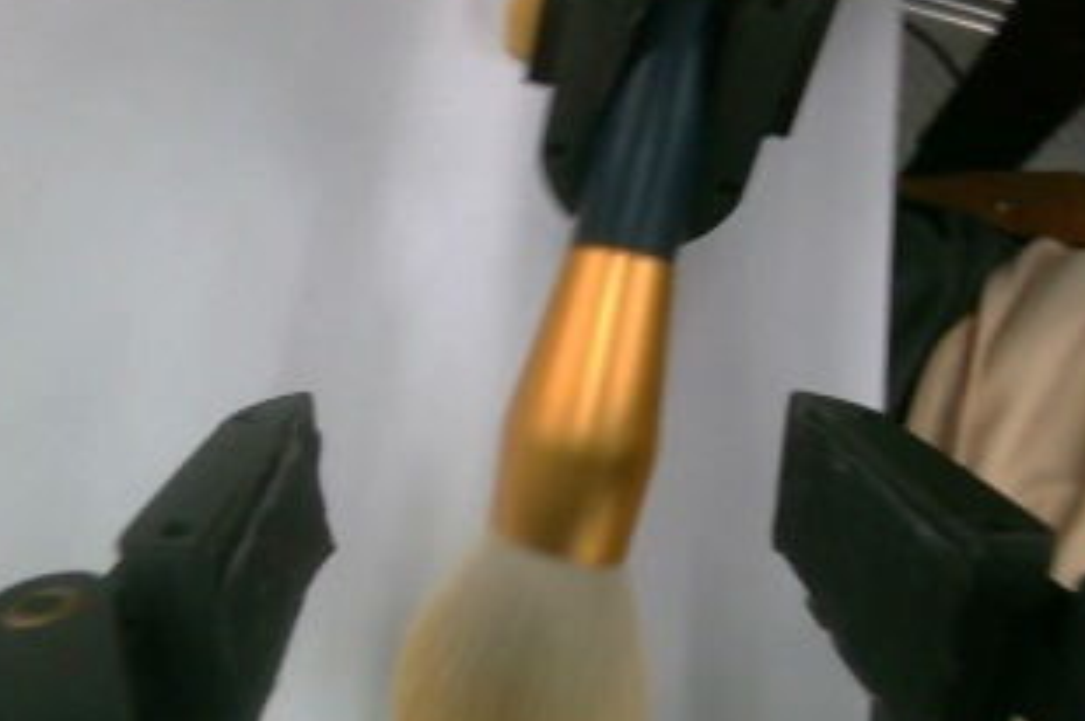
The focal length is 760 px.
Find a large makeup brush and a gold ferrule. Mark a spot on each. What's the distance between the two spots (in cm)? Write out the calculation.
Large makeup brush: at (519, 691), depth ~ 10.9 cm
Gold ferrule: at (582, 432), depth ~ 10.9 cm
Offset across the image ~ 3.8 cm
Depth offset = 10.9 - 10.9 = 0.0 cm
Straight-line distance = sqrt(offset across the image**2 + depth offset**2) = sqrt(3.8**2 + 0.0**2) = 3.8 cm
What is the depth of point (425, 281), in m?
0.199
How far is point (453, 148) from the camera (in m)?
0.211
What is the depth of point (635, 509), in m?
0.113
